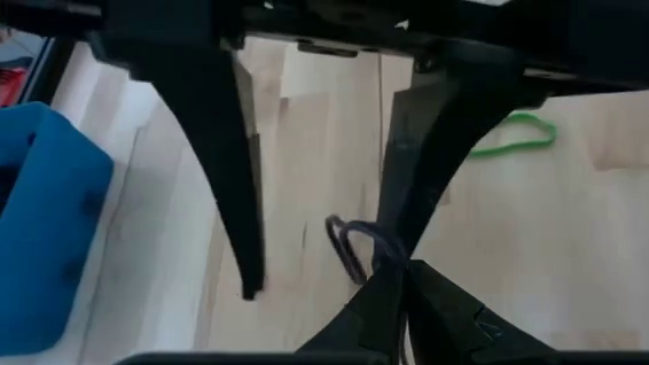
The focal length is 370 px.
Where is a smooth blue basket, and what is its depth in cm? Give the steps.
Position in the image: (49, 216)
Endpoints: (56, 113), (56, 341)
Span in the image = 341 - 113 = 228 px
Real span ≈ 17.0 cm
Distance = focal length * real span / span in the image = 370 * 17.0 / 228 = 27.6 cm
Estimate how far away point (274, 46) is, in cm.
33.6
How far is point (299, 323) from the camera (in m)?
0.233
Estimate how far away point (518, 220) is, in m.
0.223
